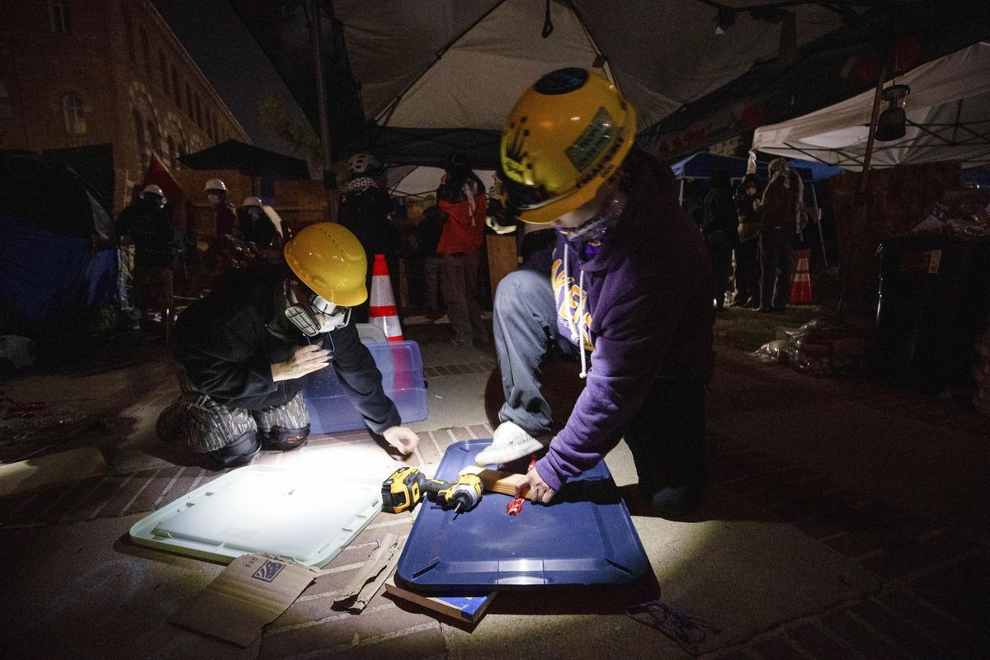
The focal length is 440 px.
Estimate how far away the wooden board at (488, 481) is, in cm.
173.4
